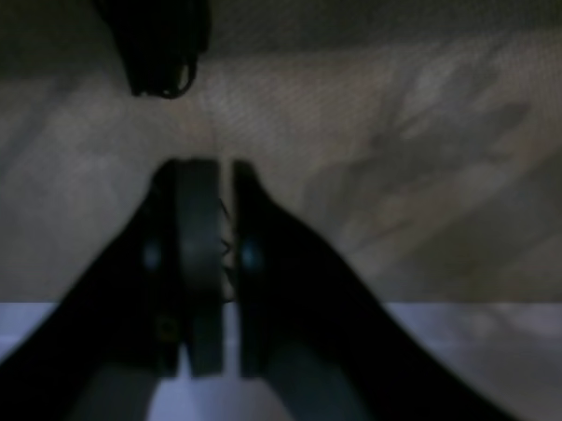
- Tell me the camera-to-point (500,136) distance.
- about 0.692 m
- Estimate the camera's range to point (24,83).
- about 0.598 m
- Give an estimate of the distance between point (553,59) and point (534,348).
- about 0.564 m
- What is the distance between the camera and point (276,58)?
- about 0.593 m
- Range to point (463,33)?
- about 0.585 m
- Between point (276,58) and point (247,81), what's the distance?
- about 0.044 m
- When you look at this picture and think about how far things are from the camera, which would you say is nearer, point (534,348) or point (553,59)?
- point (553,59)
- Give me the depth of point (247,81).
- about 0.611 m
